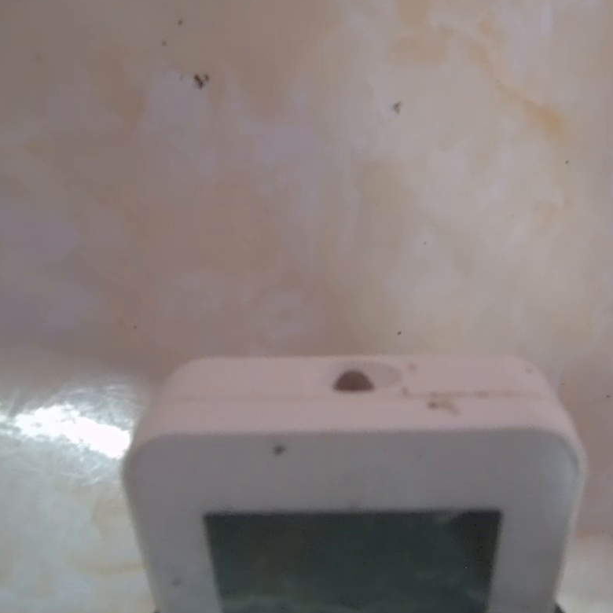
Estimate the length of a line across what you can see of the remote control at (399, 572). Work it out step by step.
Actual size ~ 5.3 cm
Opposite edges: (147, 572), (561, 572)
Size in the image = 561 - 147 = 414 px
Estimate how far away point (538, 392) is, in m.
0.063
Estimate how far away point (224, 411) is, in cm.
6.0
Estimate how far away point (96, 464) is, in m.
0.126
